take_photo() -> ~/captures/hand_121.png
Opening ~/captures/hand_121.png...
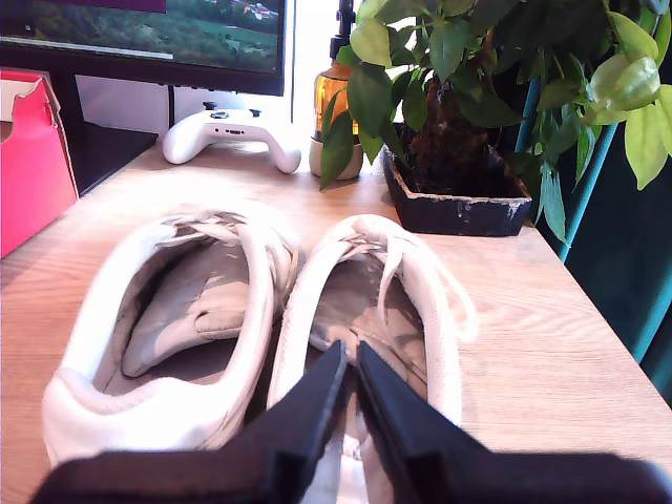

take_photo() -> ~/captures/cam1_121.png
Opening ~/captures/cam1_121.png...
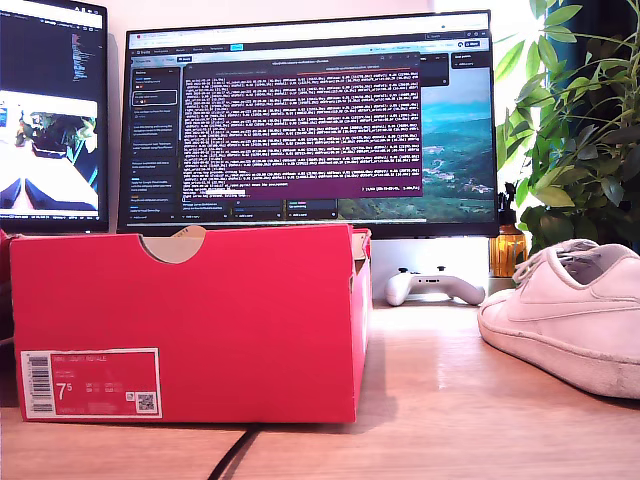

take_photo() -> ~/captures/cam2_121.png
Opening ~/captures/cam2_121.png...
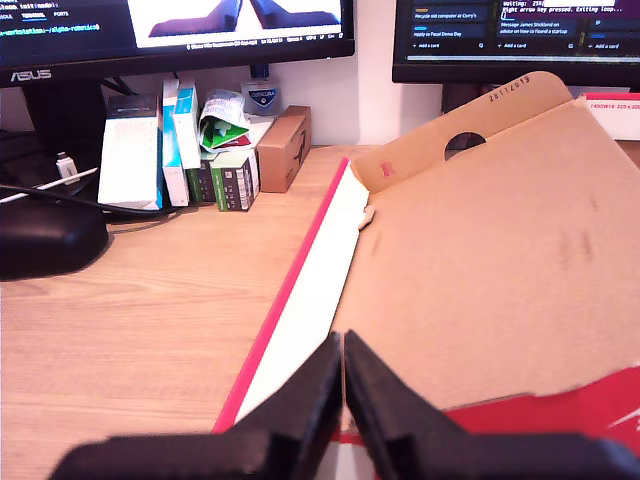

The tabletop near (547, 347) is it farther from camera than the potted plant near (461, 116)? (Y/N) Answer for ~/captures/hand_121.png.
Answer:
N.
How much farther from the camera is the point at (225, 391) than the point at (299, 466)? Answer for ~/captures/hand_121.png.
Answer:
About 4.9 in.
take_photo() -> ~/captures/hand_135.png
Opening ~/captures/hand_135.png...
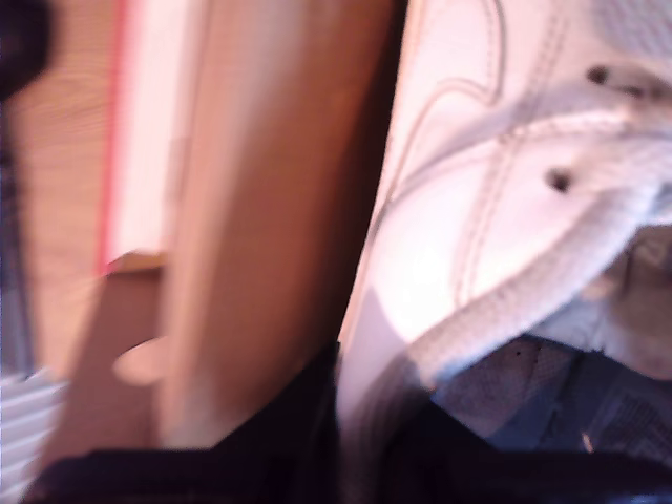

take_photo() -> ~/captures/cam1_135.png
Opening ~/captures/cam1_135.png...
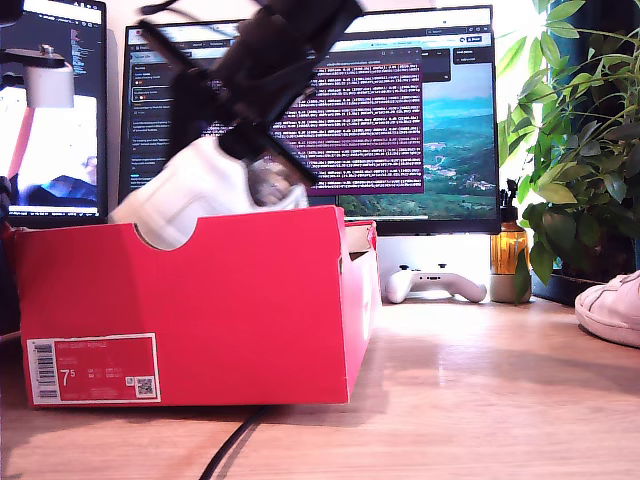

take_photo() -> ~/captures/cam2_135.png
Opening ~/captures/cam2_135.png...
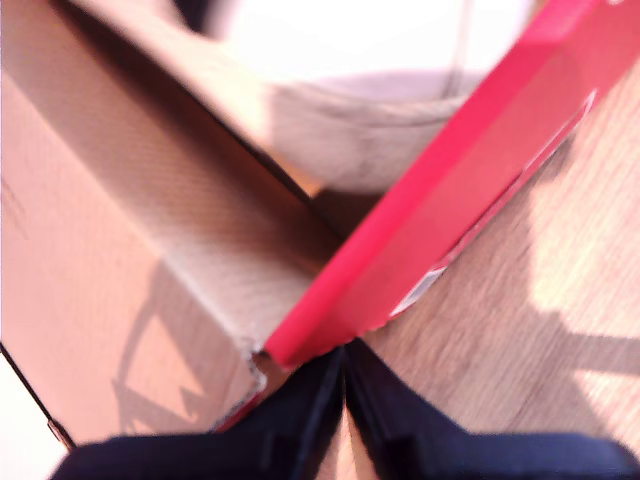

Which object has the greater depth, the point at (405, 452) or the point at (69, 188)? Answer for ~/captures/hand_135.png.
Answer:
The point at (69, 188).
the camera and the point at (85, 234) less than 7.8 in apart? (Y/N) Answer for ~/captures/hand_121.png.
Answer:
N.
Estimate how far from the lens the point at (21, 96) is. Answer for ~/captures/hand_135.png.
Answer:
About 19.0 in.
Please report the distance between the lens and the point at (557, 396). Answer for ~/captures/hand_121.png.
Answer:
About 11.4 in.
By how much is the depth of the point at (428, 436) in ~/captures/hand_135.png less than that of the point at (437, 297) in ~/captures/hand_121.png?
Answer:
5.6 in.
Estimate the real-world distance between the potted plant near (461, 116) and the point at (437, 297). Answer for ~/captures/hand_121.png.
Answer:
About 11.3 in.
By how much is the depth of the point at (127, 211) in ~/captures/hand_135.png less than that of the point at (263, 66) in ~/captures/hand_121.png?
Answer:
4.5 in.
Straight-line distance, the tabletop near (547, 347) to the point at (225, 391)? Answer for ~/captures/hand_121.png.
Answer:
About 9.0 in.
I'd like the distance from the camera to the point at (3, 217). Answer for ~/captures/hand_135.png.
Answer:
About 18.8 in.
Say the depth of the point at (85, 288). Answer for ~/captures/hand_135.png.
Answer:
About 17.0 in.
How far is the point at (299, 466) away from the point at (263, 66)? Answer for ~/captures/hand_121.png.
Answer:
About 15.8 in.
